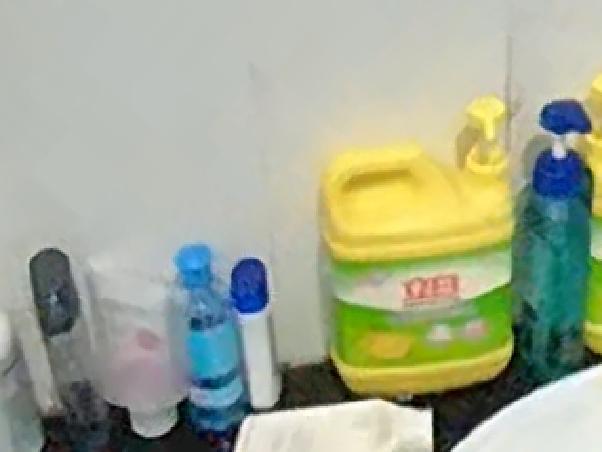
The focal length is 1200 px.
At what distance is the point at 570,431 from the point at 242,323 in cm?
26.5

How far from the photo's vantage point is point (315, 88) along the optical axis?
959 millimetres

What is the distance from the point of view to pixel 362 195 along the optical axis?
90.7 cm

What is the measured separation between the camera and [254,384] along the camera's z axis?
3.173ft

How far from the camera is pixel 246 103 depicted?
37.95 inches

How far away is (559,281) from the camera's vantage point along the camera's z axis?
94.8 cm

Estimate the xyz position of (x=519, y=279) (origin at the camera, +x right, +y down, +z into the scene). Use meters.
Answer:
(0.173, 0.042, 0.964)

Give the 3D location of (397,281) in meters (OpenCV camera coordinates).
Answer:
(0.073, 0.042, 0.911)

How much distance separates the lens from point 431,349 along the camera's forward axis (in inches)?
38.30

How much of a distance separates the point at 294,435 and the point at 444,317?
150 mm

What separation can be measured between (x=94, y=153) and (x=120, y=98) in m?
0.05

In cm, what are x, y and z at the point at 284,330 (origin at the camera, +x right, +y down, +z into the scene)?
(-1.4, 8.9, 101.8)

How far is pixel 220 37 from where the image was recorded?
935mm

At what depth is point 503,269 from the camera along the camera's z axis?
3.076 feet

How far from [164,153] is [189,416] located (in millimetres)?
216

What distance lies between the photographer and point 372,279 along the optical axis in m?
0.92

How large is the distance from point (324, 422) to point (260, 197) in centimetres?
19.1

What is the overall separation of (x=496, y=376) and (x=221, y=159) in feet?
0.94
